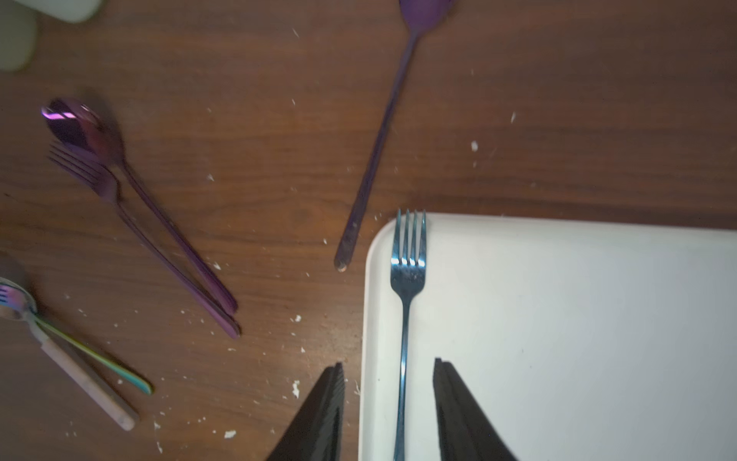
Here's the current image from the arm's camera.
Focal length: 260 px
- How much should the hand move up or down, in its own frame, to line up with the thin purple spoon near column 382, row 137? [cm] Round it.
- 6 centimeters up
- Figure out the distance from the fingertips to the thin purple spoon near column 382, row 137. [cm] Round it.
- 14 centimeters
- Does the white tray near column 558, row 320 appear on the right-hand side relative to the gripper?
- Yes
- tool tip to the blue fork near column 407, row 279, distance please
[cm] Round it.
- 8 centimeters
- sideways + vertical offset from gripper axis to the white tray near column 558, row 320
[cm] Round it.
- 12 centimeters right, 3 centimeters down
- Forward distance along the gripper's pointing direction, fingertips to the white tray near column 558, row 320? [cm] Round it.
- 6 centimeters
